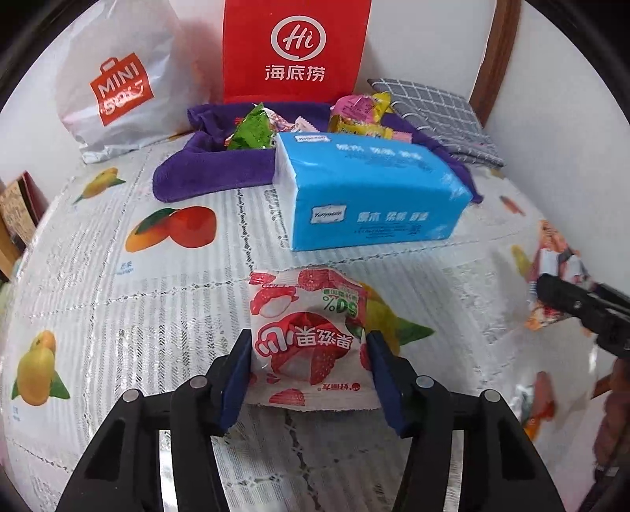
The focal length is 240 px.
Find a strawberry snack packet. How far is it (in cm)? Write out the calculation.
Location: (307, 334)
Opposite edges: (251, 340), (366, 338)
Size in the image = √((366 − 251)² + (340 − 338)²) = 115 px
Actual size ≈ 5.3 cm
Distance from the camera = focal length × actual size ÷ size in the image = 240 × 5.3 ÷ 115 = 11.1 cm
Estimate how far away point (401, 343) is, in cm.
13.8
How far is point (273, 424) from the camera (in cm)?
10.1
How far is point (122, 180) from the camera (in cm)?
21.4
